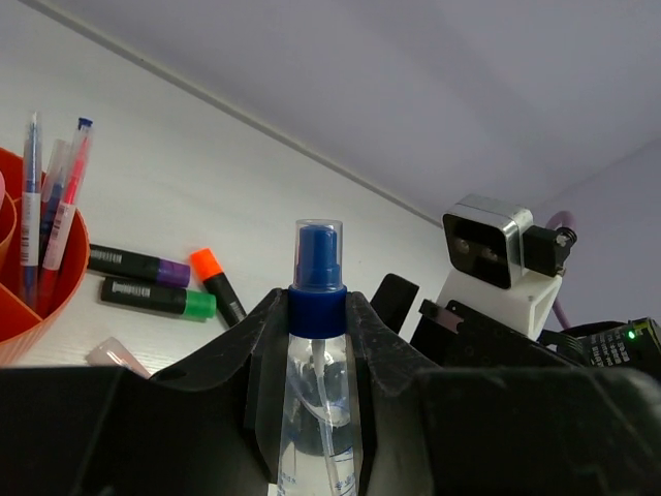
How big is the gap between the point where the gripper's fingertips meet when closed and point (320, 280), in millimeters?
12

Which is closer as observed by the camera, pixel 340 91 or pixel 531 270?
pixel 531 270

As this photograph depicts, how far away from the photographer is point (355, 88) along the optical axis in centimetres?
66.1

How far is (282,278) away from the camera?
519 mm

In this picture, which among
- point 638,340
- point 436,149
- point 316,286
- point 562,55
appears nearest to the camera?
point 316,286

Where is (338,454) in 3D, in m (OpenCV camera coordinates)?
(0.002, 0.072, 0.145)

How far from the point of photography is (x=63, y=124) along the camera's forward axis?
415 millimetres

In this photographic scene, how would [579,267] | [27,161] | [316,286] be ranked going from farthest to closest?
1. [579,267]
2. [27,161]
3. [316,286]

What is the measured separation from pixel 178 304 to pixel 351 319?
1.040 feet

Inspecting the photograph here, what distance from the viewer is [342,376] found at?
142 mm

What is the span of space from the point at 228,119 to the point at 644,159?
0.82 metres

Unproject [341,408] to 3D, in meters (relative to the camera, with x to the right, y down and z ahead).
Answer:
(0.003, 0.055, 0.144)

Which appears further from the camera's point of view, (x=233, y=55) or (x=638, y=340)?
(x=233, y=55)

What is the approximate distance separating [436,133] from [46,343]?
0.68 m

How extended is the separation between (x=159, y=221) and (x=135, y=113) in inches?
6.12

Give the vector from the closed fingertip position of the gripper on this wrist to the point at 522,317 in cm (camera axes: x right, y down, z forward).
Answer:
(10.2, 1.6, 5.6)

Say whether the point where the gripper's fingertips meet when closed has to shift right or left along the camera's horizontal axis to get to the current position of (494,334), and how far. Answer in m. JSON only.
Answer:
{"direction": "right", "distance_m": 0.087}

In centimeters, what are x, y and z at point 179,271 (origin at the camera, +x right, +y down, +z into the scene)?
(-15.5, 1.7, 40.5)

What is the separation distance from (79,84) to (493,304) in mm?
494

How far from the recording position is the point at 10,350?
23.8 centimetres

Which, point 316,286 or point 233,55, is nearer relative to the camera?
point 316,286

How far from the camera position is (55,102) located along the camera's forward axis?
0.42m

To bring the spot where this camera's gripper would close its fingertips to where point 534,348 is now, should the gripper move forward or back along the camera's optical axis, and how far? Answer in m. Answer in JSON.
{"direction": "forward", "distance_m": 0.034}

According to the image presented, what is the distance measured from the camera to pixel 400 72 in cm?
64.6

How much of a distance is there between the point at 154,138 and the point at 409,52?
39.8 cm

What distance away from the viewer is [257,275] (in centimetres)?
49.5

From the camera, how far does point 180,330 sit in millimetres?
393
